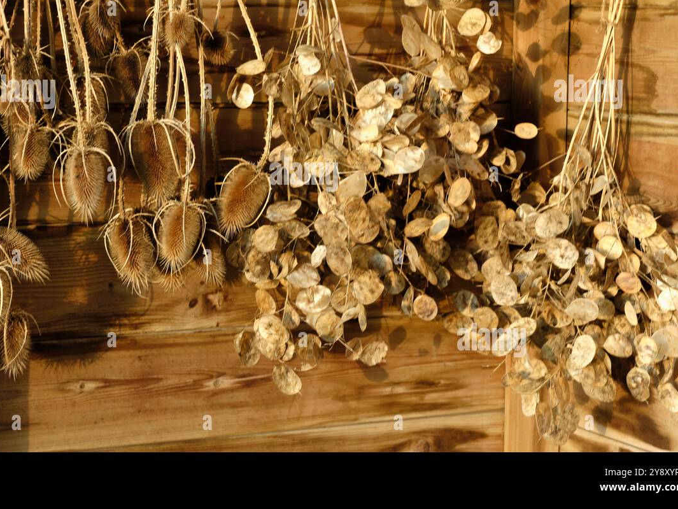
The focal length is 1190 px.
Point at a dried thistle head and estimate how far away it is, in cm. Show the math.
Location: (85, 169)
Endpoints: (79, 216), (91, 122)
Size in pixels = sqrt((91 - 79)^2 + (216 - 122)^2) = 95 px
True size: about 7.6 cm
Distance = focal length * true size / size in pixels = 1190 * 7.6 / 95 = 95.2 cm
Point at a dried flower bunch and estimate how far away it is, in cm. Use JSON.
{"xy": [590, 271], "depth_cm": 102.0}
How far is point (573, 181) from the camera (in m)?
1.042
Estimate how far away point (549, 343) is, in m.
1.039
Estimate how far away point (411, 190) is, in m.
1.041
